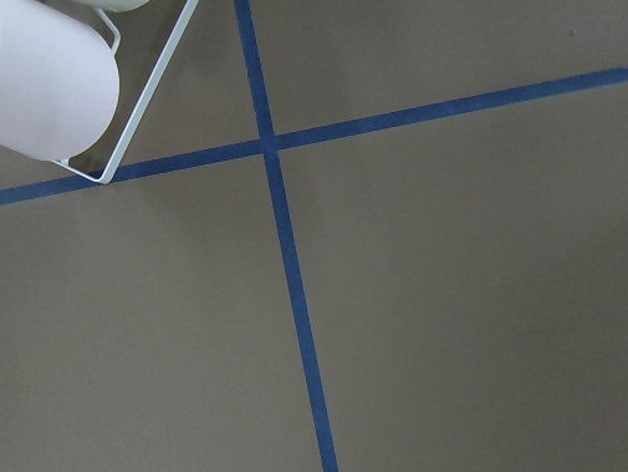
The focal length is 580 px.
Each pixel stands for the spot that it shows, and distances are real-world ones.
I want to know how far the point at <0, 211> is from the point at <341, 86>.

24.3 centimetres

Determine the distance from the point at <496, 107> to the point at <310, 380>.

21.6 centimetres

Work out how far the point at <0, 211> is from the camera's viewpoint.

38.6 centimetres

